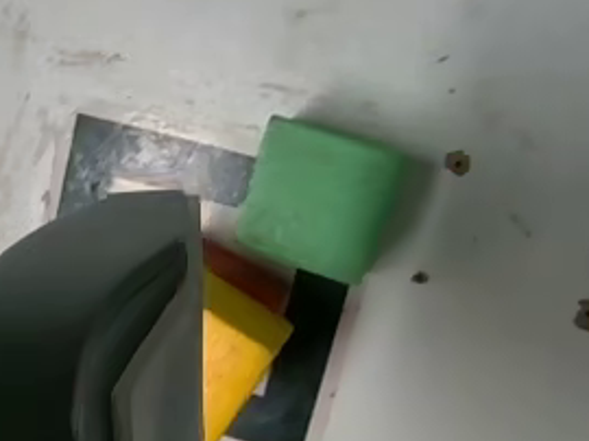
**Question:** Tell me how wide the green cube located at (323, 186) is. In m, please. Tell me briefly.
**Answer:** My estimate is 0.040 meters.

**Question:** What depth would a depth sensor at the camera report for the green cube located at (323, 186), in m? Tell me briefly.
**Answer:** That's 0.243 meters.

